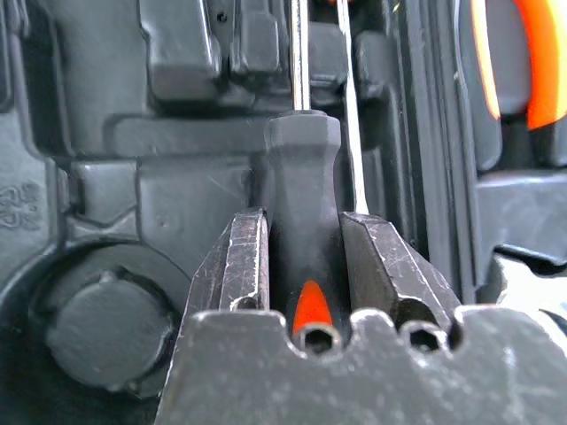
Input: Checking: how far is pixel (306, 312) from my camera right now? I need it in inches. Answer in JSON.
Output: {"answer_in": 3.0}
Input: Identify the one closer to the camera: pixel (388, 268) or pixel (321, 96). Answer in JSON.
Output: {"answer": "pixel (388, 268)"}
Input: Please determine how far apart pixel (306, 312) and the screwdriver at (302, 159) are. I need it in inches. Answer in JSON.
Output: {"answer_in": 1.5}
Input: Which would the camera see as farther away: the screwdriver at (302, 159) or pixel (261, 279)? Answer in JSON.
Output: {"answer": "screwdriver at (302, 159)"}
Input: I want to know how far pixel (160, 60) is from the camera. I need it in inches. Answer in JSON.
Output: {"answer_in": 3.7}
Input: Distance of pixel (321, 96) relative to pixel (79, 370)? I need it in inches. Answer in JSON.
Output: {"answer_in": 4.3}
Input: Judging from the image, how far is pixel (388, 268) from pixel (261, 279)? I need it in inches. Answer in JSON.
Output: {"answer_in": 1.0}
